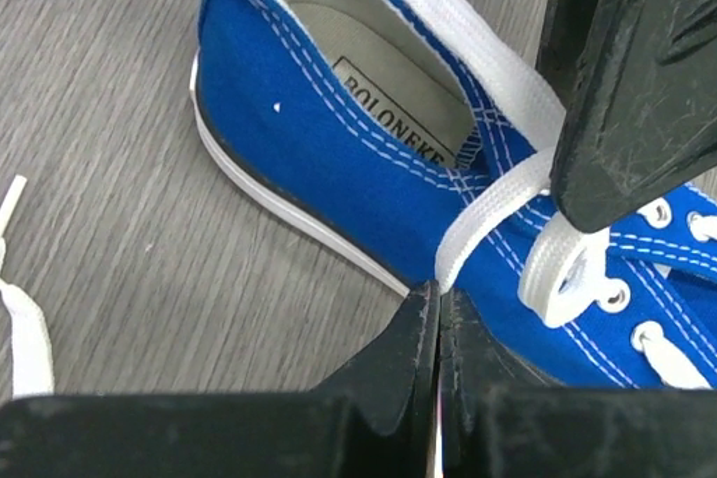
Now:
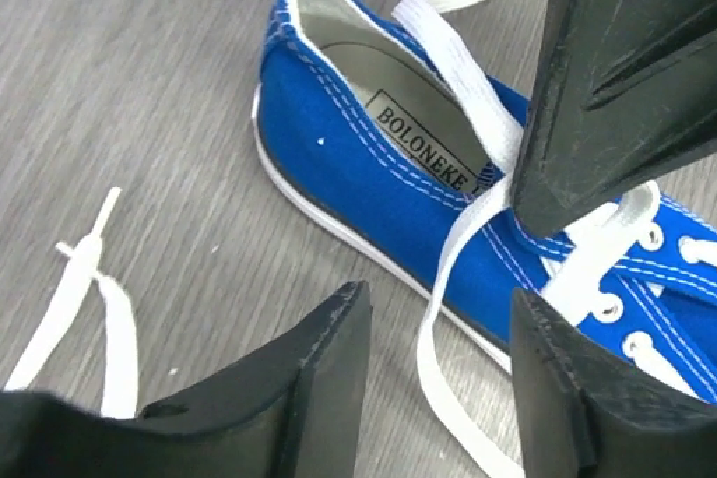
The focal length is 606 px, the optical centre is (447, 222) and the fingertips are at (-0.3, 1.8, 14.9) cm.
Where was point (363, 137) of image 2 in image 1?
[329, 101]
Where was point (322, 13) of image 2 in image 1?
out of view
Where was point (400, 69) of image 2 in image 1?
[367, 34]
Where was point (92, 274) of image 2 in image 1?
out of view
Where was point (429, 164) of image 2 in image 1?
[402, 140]
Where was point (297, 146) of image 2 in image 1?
[246, 115]
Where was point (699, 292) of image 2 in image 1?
[712, 274]
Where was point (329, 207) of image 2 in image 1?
[286, 191]
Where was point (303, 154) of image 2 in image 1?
[255, 125]
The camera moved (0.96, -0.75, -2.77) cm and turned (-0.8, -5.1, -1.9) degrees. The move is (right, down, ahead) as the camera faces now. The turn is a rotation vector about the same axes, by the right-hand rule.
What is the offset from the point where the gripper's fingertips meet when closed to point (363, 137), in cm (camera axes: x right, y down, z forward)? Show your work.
In image 1: (329, 101)
Lens distortion: small
Without the rotation = (329, 101) rotated by (0.8, 5.1, 1.9) degrees = (388, 91)
Parallax in y = 91 - 137 = -46 px
Pixels from centre = 91 - 222 = -131 px
Depth = (focal length * move down - pixels from centre * move ahead) / parallax = (606 * (-0.75) - (-131) * (-2.77)) / (-46) = (-454.5 - 362.87) / (-46) = -817.37 / (-46) = 17.8 cm
Right of the camera = (x - centre x) * depth / focal length = (363 - 447) * 17.8 / 606 = -2.5 cm
Down from the camera = (y - centre y) * depth / focal length = (137 - 222) * 17.8 / 606 = -2.5 cm
From the fingertips = (right, down, depth) - fingertips = (-2.5, -2.5, 17.8) - (-0.3, 1.8, 14.9) = (-2.2, -4.3, 2.9) cm
Would closing now pinch that exact spot? no
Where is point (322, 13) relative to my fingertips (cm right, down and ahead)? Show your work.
In image 1: out of view, so can't triangulate
Estimated depth ≈ 16.1 cm
Right of the camera = (x - centre x) * depth / focal length = (322 - 447) * 16.1 / 606 = -3.3 cm
Down from the camera = (y - centre y) * depth / focal length = (13 - 222) * 16.1 / 606 = -5.6 cm
From the fingertips = (right, down, depth) - fingertips = (-3.3, -5.6, 16.1) - (-0.3, 1.8, 14.9) = (-3.0, -7.4, 1.2) cm
Would closing now pinch that exact spot? no
